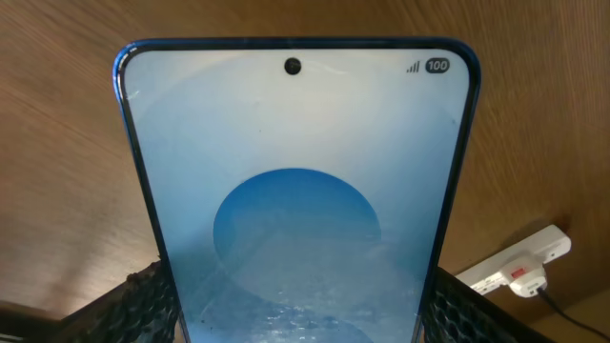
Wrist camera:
1. From the fingertips, how would one move along the gripper's axes to arrive at the phone at x=296, y=181, in centimetres? Round it.
0 cm to the left, then 4 cm up, then 1 cm back.
